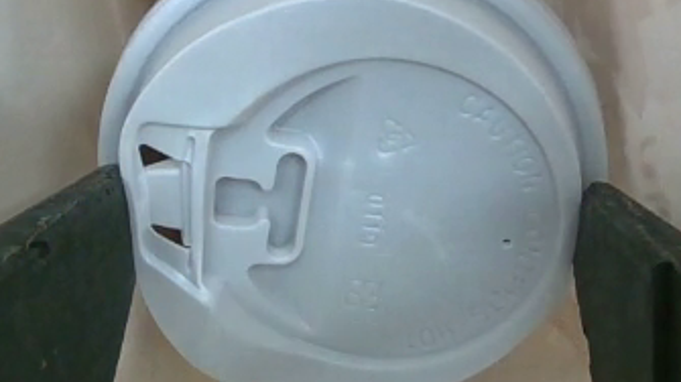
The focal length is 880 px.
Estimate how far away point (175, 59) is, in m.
0.13
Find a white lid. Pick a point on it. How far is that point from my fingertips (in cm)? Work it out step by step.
Where the fingertips would meet: pixel (354, 192), depth ≈ 14.9 cm
White lid: pixel (352, 141), depth ≈ 13.5 cm
Ahead = object depth - fingertip depth = 13.5 - 14.9 = -1.4 cm
Right of the fingertips ≈ 0.0 cm
Down from the fingertips ≈ -1.0 cm
Distance = √(ahead² + right² + down²) = √((-1.4)² + 0.0² + (-1.0)²) = 1.7 cm
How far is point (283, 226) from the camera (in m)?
0.14
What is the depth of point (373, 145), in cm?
13.5
